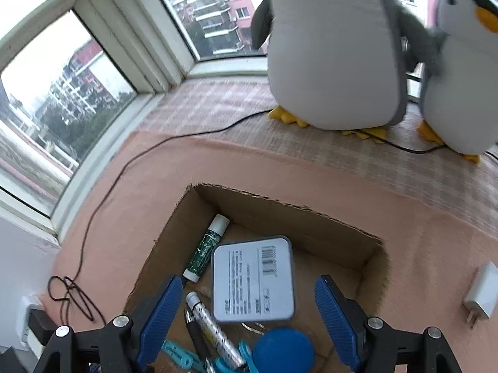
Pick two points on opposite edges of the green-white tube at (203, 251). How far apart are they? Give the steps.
Real span ≈ 7.1 cm
Opposite edges: (188, 280), (224, 216)
Span in the image = √((224 - 188)² + (280 - 216)²) = 73 px
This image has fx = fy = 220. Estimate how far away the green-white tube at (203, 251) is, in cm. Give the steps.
Depth = focal length · real span / span in the image = 220 · 7.1 / 73 = 21.4 cm
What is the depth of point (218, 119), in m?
0.32
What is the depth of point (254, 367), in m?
0.15
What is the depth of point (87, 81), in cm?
30.9
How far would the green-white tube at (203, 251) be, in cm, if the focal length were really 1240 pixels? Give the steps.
Depth = focal length · real span / span in the image = 1240 · 7.1 / 73 = 120.6 cm
